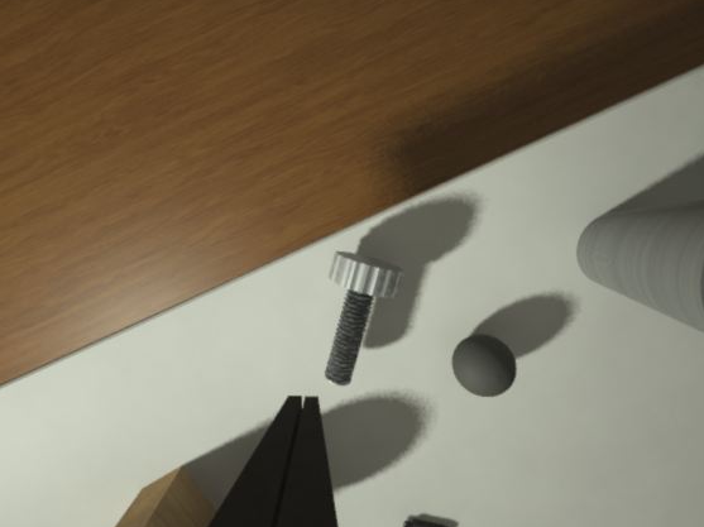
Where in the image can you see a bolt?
(357, 307)

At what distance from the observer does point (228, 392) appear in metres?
0.27

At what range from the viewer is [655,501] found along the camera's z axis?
0.981ft

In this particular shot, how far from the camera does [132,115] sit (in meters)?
0.93

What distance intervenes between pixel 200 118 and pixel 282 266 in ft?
2.85

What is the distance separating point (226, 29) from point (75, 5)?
398 millimetres

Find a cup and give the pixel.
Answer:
[678, 262]

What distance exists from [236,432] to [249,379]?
0.05 m

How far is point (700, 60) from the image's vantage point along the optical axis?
96.1 centimetres

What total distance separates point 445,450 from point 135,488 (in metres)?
0.25

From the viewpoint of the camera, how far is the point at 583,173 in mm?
255

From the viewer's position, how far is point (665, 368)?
281mm

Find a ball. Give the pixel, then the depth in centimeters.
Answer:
[484,365], 23.2 centimeters

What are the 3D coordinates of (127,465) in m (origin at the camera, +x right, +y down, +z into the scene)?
(-0.181, 0.162, 0.277)

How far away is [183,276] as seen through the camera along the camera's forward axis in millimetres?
999

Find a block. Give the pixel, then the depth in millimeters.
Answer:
[161, 521], 237 millimeters

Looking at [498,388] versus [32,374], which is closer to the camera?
[498,388]

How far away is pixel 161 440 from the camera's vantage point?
275 millimetres

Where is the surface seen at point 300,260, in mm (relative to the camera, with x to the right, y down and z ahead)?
(-39, -2, 257)

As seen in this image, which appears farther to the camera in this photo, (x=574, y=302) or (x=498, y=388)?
(x=574, y=302)

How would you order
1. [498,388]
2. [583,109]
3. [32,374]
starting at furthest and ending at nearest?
[583,109] → [32,374] → [498,388]
